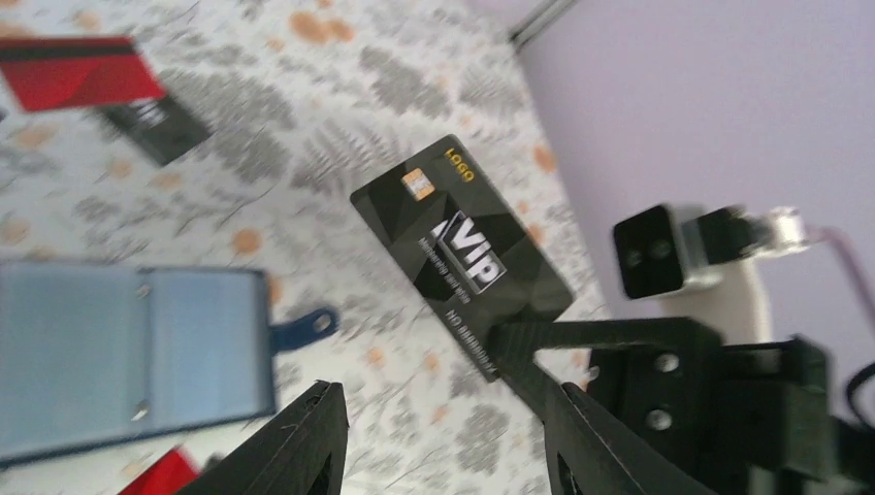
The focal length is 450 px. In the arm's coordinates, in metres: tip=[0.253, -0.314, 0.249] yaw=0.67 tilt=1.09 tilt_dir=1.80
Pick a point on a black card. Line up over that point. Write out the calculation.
Black card: at (432, 208)
Where the gripper would land: (189, 457)
Error right in the image ≈ 0.022 m
Error up in the image ≈ 0.078 m
Image right, in the arm's axes = (cos(yaw), sin(yaw)) = (cos(0.67), sin(0.67)) = (0.784, 0.621)
Image up, in the arm's axes = (-sin(yaw), cos(yaw)) = (-0.621, 0.784)
Move = error right · image right + error up · image up = 0.022 · (0.784, 0.621) + 0.078 · (-0.621, 0.784) = (-0.031, 0.075) m
New position = tip + move = (0.253, -0.314) + (-0.031, 0.075) = (0.222, -0.239) m
Length of the move = √((-0.031)² + 0.075²) = 0.081 m
Lined up before the move (within 0.02 m)? 0.081 ≥ 0.02, so no
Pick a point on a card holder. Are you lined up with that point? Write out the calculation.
Card holder: at (137, 348)
Where the gripper would land: (189, 457)
Error right in the image ≈ -0.043 m
Error up in the image ≈ 0.058 m
Image right, in the arm's axes = (cos(yaw), sin(yaw)) = (cos(0.67), sin(0.67)) = (0.784, 0.621)
Image up, in the arm's axes = (-sin(yaw), cos(yaw)) = (-0.621, 0.784)
Move = error right · image right + error up · image up = -0.043 · (0.784, 0.621) + 0.058 · (-0.621, 0.784) = (-0.070, 0.019) m
New position = tip + move = (0.253, -0.314) + (-0.070, 0.019) = (0.183, -0.295) m
Length of the move = √((-0.070)² + 0.019²) = 0.073 m
Lined up (within 0.02 m)? 0.073 ≥ 0.02, so no
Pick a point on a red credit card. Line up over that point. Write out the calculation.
Red credit card: at (65, 72)
Where the gripper would land: (189, 457)
Error right in the image ≈ -0.134 m
Error up in the image ≈ 0.230 m
Image right, in the arm's axes = (cos(yaw), sin(yaw)) = (cos(0.67), sin(0.67)) = (0.784, 0.621)
Image up, in the arm's axes = (-sin(yaw), cos(yaw)) = (-0.621, 0.784)
Move = error right · image right + error up · image up = -0.134 · (0.784, 0.621) + 0.230 · (-0.621, 0.784) = (-0.248, 0.097) m
New position = tip + move = (0.253, -0.314) + (-0.248, 0.097) = (0.005, -0.217) m
Length of the move = √((-0.248)² + 0.097²) = 0.266 m
Lined up before the move (within 0.02 m)? 0.266 ≥ 0.02, so no
